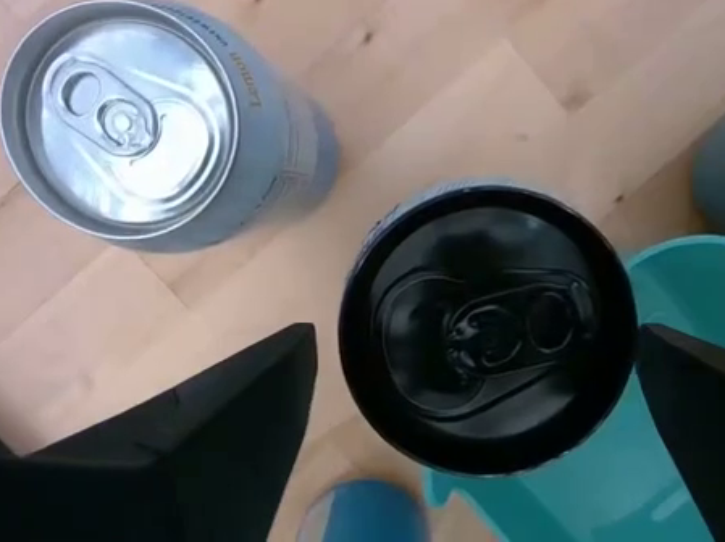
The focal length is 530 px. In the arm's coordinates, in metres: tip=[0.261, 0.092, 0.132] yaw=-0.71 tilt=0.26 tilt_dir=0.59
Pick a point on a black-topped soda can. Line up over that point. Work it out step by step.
Black-topped soda can: pixel (486, 331)
Where the gripper would land: (487, 347)
Error right in the image: about -0.002 m
Error up in the image: about 0.007 m
Image right, in the arm's axes = (cos(yaw), sin(yaw)) = (cos(-0.71), sin(-0.71)) = (0.758, -0.652)
Image up, in the arm's axes = (-sin(yaw), cos(yaw)) = (0.652, 0.758)
Move = error right * image right + error up * image up = -0.002 * (0.758, -0.652) + 0.007 * (0.652, 0.758) = (0.003, 0.007) m
Goal = tip + move = (0.261, 0.092) + (0.003, 0.007) = (0.264, 0.099) m
Length of the move = sqrt(0.003^2 + 0.007^2) = 0.008 m
Lined up to begin with (within 0.02 m)? 0.008 < 0.02, so yes
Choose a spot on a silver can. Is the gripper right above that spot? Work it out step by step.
Silver can: pixel (129, 115)
Where the gripper would land: (487, 347)
Error right in the image: about -0.081 m
Error up in the image: about 0.051 m
Image right, in the arm's axes = (cos(yaw), sin(yaw)) = (cos(-0.71), sin(-0.71)) = (0.758, -0.652)
Image up, in the arm's axes = (-sin(yaw), cos(yaw)) = (0.652, 0.758)
Move = error right * image right + error up * image up = -0.081 * (0.758, -0.652) + 0.051 * (0.652, 0.758) = (-0.028, 0.091) m
Goal = tip + move = (0.261, 0.092) + (-0.028, 0.091) = (0.233, 0.183) m
Length of the move = sqrt((-0.028)^2 + 0.091^2) = 0.095 m
Lined up (within 0.02 m)? 0.095 >= 0.02, so no
